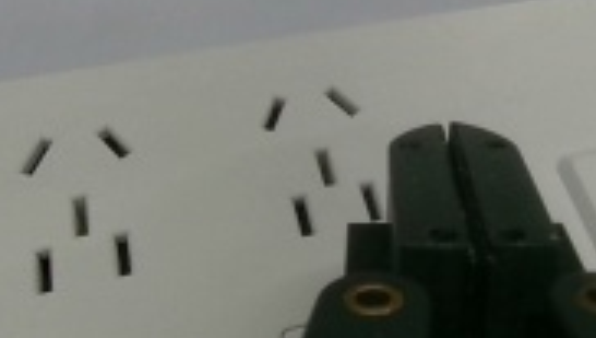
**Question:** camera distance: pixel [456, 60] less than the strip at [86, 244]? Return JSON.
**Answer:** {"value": false}

